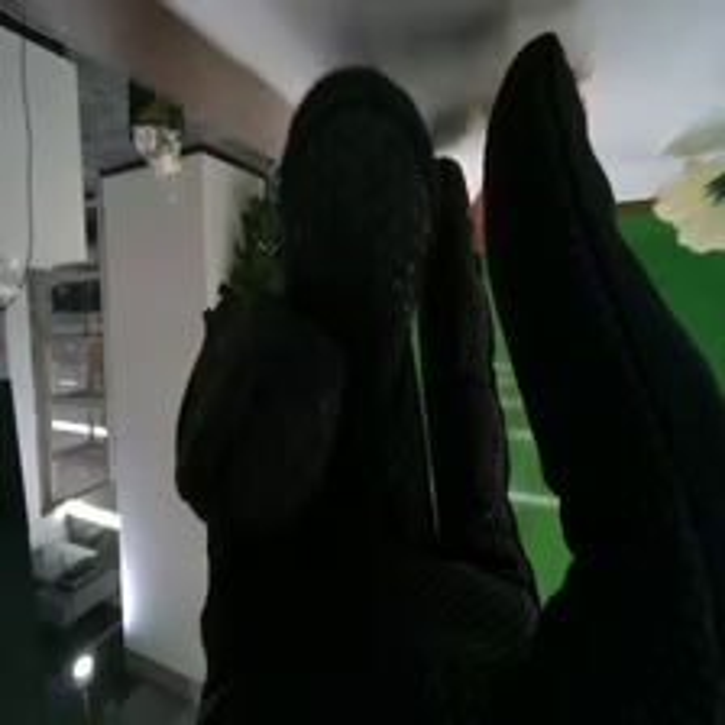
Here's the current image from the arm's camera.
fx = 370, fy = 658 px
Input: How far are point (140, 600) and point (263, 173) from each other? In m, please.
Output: The actual distance between point (140, 600) and point (263, 173) is close to 2.2 metres.
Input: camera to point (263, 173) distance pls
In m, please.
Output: In this image, the depth of point (263, 173) is roughly 2.9 metres.
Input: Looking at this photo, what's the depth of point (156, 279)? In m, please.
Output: From the viewpoint of this photo, point (156, 279) is 2.7 metres away.
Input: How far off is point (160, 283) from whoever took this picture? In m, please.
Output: The distance between the lens and point (160, 283) is 2.7 metres.
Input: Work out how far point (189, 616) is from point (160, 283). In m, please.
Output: Point (189, 616) and point (160, 283) sit about 1.5 metres from each other.
